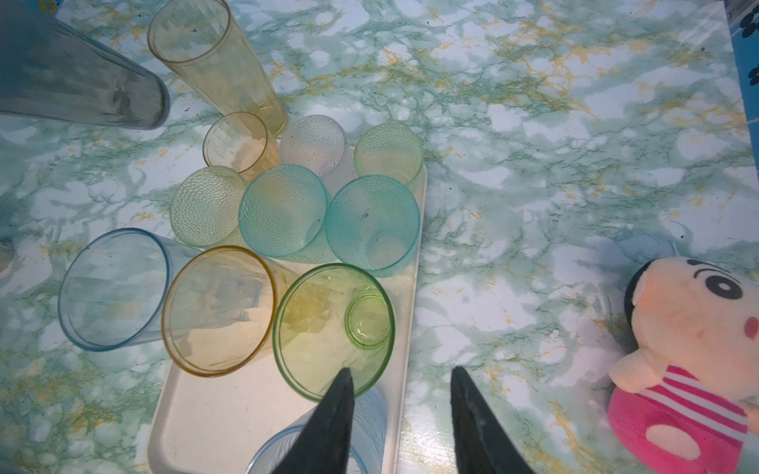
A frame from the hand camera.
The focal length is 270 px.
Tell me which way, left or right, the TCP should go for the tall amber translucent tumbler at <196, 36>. Left
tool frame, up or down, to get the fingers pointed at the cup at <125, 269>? Down
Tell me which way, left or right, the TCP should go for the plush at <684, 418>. Right
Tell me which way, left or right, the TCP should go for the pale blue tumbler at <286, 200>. Left
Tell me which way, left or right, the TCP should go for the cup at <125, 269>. Left
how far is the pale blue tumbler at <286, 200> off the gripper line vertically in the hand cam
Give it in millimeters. Up by 5 millimeters
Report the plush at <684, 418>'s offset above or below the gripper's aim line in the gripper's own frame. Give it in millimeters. Down by 139 millimeters
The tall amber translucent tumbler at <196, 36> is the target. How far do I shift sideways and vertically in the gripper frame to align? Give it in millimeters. Left by 217 millimeters and up by 132 millimeters
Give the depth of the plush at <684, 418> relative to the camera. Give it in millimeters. About 215 millimeters
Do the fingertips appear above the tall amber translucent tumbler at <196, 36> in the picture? No
